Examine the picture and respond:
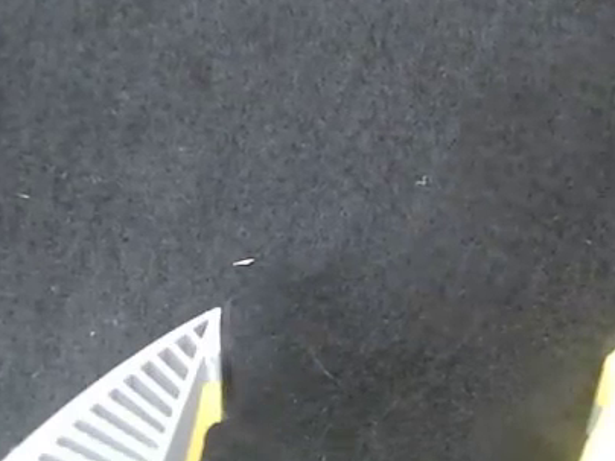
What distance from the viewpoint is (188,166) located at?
0.484 ft

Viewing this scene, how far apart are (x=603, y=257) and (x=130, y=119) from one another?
111 millimetres

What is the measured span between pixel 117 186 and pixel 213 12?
0.04 metres

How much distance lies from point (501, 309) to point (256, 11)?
0.281ft

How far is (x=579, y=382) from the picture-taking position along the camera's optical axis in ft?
0.53

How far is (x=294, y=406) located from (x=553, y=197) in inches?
2.95

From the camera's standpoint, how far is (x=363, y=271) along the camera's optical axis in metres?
0.15

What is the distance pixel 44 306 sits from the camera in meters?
0.14

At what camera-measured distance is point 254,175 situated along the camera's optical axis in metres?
0.15

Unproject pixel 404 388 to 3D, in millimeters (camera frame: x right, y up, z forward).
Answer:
(21, -35, 155)

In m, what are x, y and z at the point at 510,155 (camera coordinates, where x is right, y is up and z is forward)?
(0.046, 0.017, 0.159)

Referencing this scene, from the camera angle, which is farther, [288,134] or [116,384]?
[288,134]

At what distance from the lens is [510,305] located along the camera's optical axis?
159 millimetres

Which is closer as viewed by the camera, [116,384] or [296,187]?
[116,384]

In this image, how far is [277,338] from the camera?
0.493ft

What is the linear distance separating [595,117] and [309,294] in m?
0.08

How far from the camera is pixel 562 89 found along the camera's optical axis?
16.2 centimetres

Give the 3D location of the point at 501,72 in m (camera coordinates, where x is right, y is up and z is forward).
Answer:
(0.044, 0.036, 0.159)

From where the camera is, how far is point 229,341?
0.487 ft

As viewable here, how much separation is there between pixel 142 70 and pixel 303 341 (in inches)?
2.68
